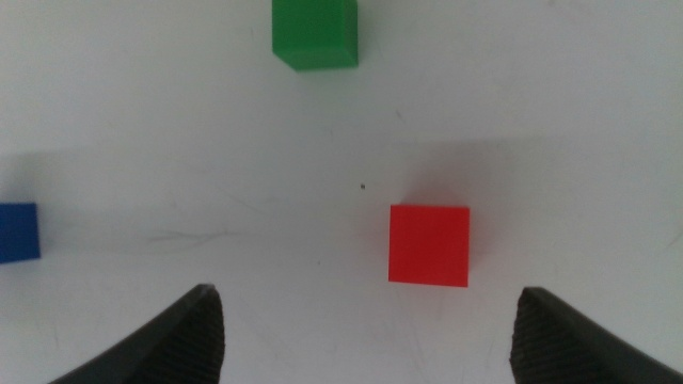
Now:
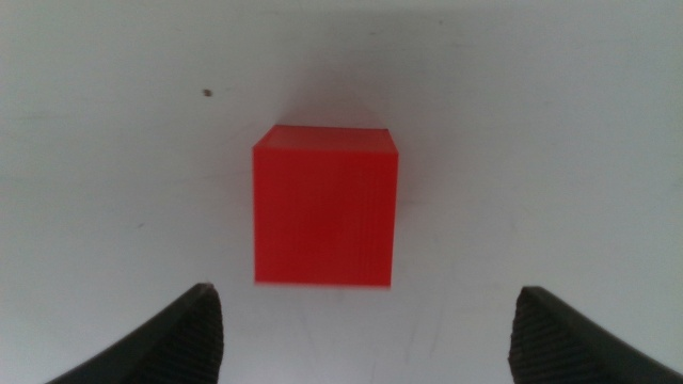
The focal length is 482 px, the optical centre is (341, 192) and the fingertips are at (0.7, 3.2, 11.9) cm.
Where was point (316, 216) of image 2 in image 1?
[424, 243]
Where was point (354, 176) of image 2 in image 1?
[446, 221]
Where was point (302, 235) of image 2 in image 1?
[416, 253]
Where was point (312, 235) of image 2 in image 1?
[421, 254]
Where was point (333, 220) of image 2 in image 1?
[433, 245]
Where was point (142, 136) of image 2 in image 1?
[325, 210]
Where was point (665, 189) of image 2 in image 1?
[661, 246]
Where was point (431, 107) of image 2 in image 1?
[495, 193]
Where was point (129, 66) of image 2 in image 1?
[322, 173]
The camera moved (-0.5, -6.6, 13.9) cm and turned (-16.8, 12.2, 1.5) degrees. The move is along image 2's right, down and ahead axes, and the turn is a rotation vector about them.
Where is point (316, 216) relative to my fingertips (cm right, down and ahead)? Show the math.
Same point in image 1: (424, 243)
Lens distortion: small
Without the rotation = (424, 243) rotated by (16.8, -12.2, -1.5) degrees = (320, 99)
Disparity in y = 99 - 216 = -117 px
Pixels from centre = 99 - 192 = -93 px
Depth = (focal length · move down - pixels from centre · move ahead) / disparity = (482 · (-6.6) - (-93) · 13.9) / (-117) = (-3181.2 - (-1292.7)) / (-117) = -1888.5 / (-117) = 16.1 cm
Right of the camera = (x - centre x) · depth / focal length = (316 - 341) · 16.1 / 482 = -0.8 cm
Down from the camera = (y - centre y) · depth / focal length = (216 - 192) · 16.1 / 482 = 0.8 cm
Offset = (right, down, depth) - fingertips = (-0.8, 0.8, 16.1) - (0.7, 3.2, 11.9) = (-1.5, -2.4, 4.2) cm
Between the fingers? no
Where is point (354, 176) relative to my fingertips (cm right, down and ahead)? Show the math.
Same point in image 1: (446, 221)
Lens distortion: small
Without the rotation = (446, 221) rotated by (16.8, -12.2, -1.5) degrees = (341, 77)
Disparity in y = 77 - 176 = -99 px
Pixels from centre = 77 - 192 = -115 px
Depth = (focal length · move down - pixels from centre · move ahead) / disparity = (482 · (-6.6) - (-115) · 13.9) / (-99) = (-3181.2 - (-1598.5)) / (-99) = -1582.7 / (-99) = 16.0 cm
Right of the camera = (x - centre x) · depth / focal length = (354 - 341) · 16.0 / 482 = 0.4 cm
Down from the camera = (y - centre y) · depth / focal length = (176 - 192) · 16.0 / 482 = -0.5 cm
Offset = (right, down, depth) - fingertips = (0.4, -0.5, 16.0) - (0.7, 3.2, 11.9) = (-0.3, -3.7, 4.1) cm
Between the fingers? no
